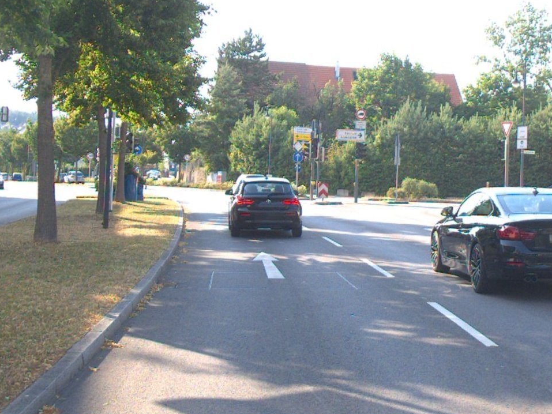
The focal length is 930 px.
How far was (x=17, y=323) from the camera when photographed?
876 cm

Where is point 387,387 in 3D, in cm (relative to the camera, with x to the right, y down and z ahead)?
(83, 127, 689)

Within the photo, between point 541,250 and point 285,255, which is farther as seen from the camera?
point 285,255

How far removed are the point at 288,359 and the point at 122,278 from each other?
5.33m

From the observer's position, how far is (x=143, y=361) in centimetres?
780

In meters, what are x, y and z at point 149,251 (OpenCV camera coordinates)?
(-2.25, 0.76, 16.77)

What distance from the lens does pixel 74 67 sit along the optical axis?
21128 mm

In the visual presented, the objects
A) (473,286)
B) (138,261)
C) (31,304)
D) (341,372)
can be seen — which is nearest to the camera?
(341,372)

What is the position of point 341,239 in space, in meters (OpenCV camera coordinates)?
(1.57, 0.75, 22.28)

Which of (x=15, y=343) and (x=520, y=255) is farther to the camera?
(x=520, y=255)

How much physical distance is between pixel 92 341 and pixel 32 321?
3.66 ft

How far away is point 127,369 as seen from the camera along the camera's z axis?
748cm

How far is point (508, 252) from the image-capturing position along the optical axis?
11460mm

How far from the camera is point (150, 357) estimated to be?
797 cm

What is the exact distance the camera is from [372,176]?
72.6m

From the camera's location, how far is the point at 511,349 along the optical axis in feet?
27.4

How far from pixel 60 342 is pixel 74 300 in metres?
2.64

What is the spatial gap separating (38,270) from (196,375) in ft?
21.9

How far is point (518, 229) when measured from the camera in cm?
1162

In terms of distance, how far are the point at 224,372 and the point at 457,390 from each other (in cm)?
180

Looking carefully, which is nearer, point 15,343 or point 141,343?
point 15,343

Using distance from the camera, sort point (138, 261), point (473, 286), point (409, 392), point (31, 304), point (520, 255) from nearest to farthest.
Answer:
point (409, 392) → point (31, 304) → point (520, 255) → point (473, 286) → point (138, 261)

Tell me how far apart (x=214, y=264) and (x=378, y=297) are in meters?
4.79
